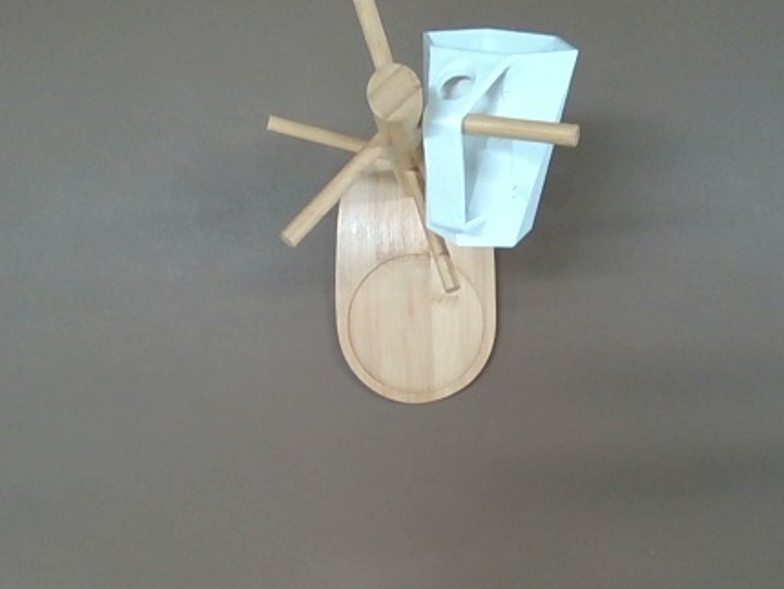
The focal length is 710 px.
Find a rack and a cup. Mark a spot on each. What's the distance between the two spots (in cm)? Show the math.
Rack: pixel (411, 327), depth ≈ 61.3 cm
Cup: pixel (496, 155), depth ≈ 38.0 cm
Offset across the image ≈ 8.2 cm
Depth offset = 61.3 - 38.0 = 23.3 cm
Total distance = √(offset across the image² + depth offset²) = √(8.2² + 23.3²) = 24.7 cm
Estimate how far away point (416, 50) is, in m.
0.586
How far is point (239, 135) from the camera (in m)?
0.602
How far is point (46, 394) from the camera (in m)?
0.645
